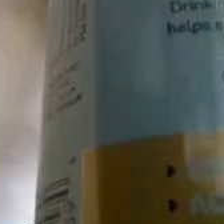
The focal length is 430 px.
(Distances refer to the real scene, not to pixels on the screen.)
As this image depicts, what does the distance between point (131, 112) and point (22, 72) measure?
1.146 feet

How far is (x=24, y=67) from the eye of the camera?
15.87 inches

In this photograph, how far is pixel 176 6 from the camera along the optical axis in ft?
0.210

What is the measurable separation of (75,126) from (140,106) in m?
0.011

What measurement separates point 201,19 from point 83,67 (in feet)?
0.063

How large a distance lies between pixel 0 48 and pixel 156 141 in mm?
341

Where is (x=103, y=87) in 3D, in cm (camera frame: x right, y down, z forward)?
(-0.1, -0.4, 6.4)

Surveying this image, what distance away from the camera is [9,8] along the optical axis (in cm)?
39.9

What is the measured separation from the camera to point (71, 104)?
0.223ft

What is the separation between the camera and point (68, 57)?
0.234 ft

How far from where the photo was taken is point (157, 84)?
60 millimetres

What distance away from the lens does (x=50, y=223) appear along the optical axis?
6.6 centimetres

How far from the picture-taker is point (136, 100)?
60 millimetres

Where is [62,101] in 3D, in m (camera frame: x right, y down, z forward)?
(-0.008, -0.001, 0.070)
